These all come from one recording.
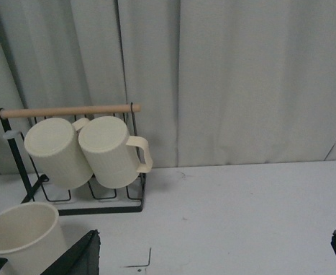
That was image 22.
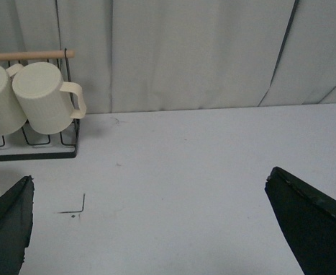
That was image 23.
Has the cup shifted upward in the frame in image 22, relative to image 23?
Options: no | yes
no
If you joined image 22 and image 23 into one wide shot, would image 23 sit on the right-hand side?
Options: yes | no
yes
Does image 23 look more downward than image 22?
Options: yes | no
yes
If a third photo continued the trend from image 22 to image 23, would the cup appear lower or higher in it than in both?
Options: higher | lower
higher
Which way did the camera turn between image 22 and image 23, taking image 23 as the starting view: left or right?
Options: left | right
left
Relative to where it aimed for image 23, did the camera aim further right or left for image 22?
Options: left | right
left
